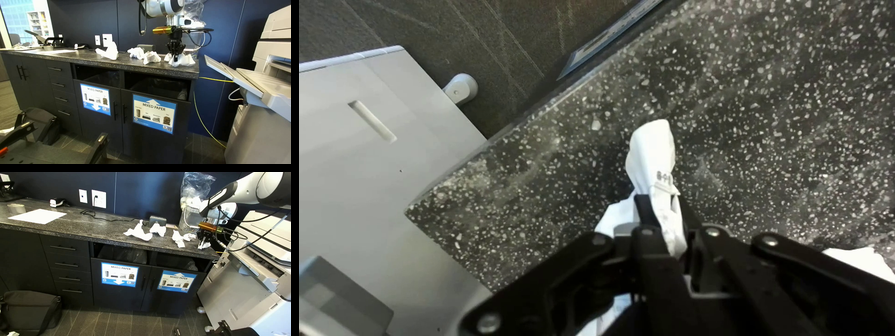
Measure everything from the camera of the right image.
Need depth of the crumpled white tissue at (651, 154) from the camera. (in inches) ~6.5 inches
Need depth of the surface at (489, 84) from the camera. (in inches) ~40.1 inches
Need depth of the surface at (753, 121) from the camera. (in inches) ~7.2 inches
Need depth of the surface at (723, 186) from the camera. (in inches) ~7.8 inches
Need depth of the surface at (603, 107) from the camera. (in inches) ~7.0 inches
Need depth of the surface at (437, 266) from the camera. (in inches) ~24.2 inches
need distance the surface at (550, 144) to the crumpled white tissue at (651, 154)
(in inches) ~2.2 inches
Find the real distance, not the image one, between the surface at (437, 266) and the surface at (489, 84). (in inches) ~23.2 inches
